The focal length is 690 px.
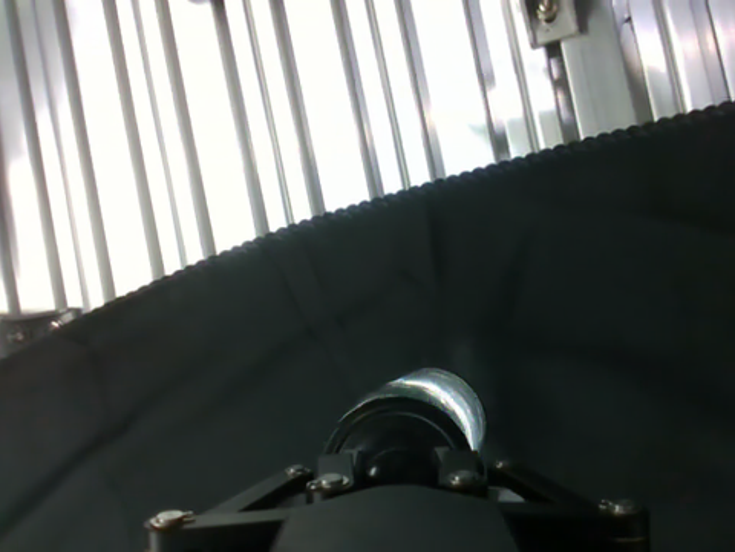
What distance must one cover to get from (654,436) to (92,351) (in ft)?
1.190

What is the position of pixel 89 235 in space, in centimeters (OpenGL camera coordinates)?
(-19.1, 2.8, -49.0)

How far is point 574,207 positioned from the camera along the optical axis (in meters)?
0.385

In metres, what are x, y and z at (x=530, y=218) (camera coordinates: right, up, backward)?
(0.094, 0.033, -0.392)

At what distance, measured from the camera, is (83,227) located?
0.492 metres

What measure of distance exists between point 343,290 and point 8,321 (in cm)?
22.9

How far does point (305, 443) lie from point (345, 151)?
0.184 metres

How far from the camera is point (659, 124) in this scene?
0.371 meters

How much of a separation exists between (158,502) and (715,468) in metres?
0.345

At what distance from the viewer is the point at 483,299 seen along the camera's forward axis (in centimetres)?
40.1

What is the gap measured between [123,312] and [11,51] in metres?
0.207

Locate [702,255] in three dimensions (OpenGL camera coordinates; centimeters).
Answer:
(18.0, 1.1, -36.4)

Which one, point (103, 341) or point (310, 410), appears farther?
point (103, 341)

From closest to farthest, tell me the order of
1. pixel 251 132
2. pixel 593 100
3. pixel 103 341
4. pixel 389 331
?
pixel 593 100, pixel 389 331, pixel 251 132, pixel 103 341

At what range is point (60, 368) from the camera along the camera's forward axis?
492 mm

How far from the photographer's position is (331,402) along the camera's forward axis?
17.01 inches

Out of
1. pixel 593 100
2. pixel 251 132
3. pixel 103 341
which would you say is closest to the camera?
pixel 593 100

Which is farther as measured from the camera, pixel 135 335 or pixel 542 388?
pixel 135 335

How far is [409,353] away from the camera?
1.363ft

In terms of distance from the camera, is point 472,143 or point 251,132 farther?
point 251,132

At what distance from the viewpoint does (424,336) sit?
0.412 m

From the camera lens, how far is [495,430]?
0.401m

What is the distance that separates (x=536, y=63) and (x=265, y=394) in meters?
0.261
